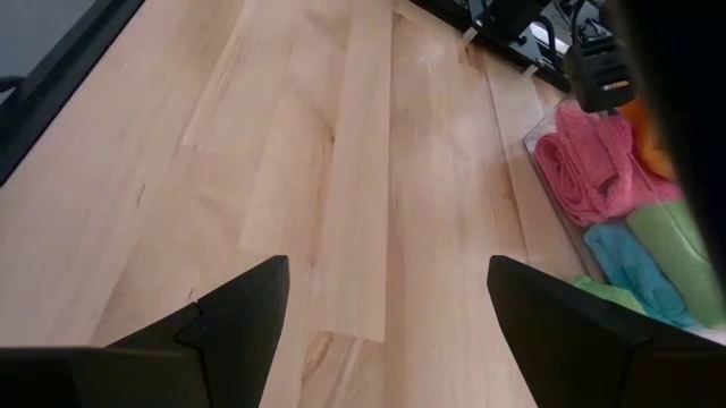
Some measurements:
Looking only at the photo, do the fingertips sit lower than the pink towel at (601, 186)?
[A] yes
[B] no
[A] yes
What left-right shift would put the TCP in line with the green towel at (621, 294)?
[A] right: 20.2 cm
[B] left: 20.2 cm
[A] right: 20.2 cm
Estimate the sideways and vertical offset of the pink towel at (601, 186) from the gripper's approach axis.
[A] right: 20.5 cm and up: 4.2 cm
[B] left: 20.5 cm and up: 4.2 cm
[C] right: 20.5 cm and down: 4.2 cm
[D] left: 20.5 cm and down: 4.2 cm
[C] right: 20.5 cm and down: 4.2 cm
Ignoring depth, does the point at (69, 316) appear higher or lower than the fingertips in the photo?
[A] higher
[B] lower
[B] lower
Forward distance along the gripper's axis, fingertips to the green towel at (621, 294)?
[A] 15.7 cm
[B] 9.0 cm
[A] 15.7 cm
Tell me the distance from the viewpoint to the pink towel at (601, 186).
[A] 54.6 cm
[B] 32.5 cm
[B] 32.5 cm
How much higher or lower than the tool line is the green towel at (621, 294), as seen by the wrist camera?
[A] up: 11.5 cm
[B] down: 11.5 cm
[B] down: 11.5 cm
